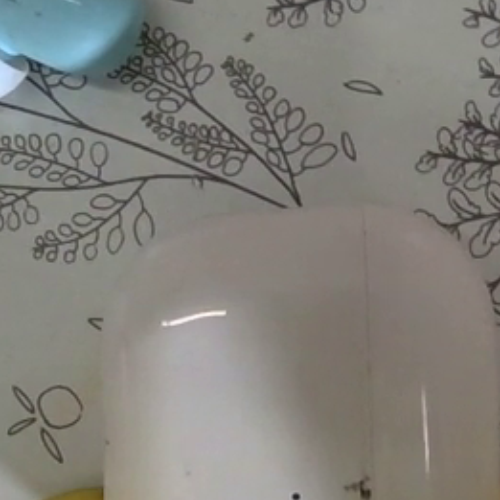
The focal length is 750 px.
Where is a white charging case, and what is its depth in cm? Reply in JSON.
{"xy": [301, 407], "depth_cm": 7.8}
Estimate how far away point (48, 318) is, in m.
0.098
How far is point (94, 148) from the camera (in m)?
0.100
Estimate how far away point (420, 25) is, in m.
0.099
